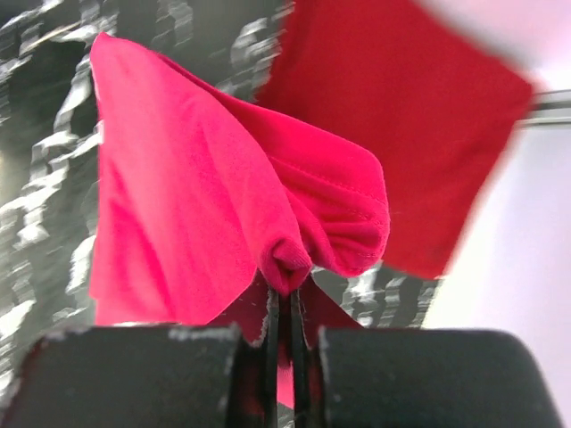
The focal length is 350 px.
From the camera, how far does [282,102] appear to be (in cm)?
28.4

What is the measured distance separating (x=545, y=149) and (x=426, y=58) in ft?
0.623

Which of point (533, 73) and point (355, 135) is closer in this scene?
point (355, 135)

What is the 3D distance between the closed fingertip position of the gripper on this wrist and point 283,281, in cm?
3.8

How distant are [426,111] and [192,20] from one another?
214 millimetres

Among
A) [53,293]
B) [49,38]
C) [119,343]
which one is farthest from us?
[53,293]

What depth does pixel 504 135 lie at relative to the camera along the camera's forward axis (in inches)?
14.10

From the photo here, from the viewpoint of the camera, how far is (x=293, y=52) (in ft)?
0.915

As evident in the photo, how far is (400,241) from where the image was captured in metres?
0.345

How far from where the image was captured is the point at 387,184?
326 millimetres

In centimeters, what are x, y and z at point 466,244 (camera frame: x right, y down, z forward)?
(19.8, 3.0, 38.9)

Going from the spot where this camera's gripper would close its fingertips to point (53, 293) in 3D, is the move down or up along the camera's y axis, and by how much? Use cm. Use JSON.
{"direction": "down", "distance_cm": 4.0}

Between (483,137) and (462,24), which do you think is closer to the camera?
(462,24)

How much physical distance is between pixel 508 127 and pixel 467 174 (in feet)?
0.221

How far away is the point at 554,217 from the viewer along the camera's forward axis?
1.168 ft

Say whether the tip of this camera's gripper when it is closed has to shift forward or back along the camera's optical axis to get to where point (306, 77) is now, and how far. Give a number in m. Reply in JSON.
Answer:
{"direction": "forward", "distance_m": 0.135}

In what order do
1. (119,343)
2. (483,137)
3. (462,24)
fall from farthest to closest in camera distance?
(483,137)
(462,24)
(119,343)

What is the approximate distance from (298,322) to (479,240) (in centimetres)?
38.4

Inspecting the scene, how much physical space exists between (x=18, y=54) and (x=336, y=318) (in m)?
0.276

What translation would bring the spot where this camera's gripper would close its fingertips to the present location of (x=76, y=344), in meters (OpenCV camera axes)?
(-0.019, -0.007, -0.116)

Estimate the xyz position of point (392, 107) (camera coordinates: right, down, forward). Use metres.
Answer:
(0.092, -0.098, 0.309)

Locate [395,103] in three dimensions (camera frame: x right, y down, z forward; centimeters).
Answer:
(9.5, -10.1, 31.0)

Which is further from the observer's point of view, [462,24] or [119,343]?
[462,24]

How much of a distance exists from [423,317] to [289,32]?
319mm

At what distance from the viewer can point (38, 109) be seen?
241 mm

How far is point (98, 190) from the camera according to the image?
10.35 inches

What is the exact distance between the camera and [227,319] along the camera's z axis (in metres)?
0.082
